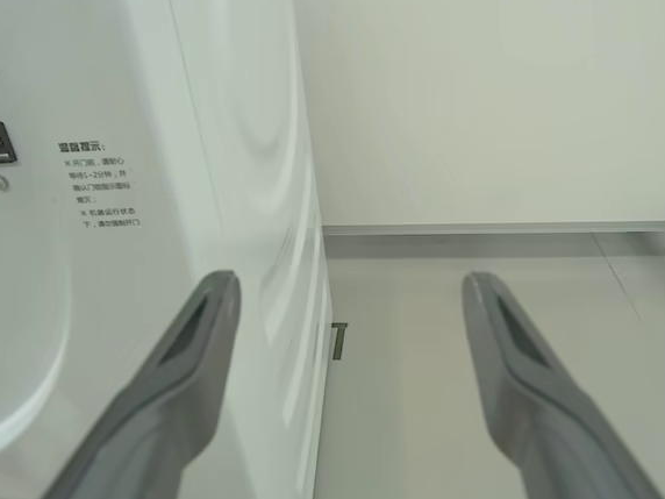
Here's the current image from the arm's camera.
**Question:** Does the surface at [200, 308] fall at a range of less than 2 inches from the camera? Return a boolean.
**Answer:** false

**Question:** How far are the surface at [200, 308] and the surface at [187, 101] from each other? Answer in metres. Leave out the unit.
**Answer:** 0.22

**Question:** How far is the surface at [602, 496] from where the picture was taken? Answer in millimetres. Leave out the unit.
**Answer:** 65

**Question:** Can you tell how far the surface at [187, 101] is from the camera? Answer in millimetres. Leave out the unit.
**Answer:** 287

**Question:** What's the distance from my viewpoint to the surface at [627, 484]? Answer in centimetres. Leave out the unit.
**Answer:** 7

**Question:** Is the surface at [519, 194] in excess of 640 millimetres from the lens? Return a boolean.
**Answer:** true

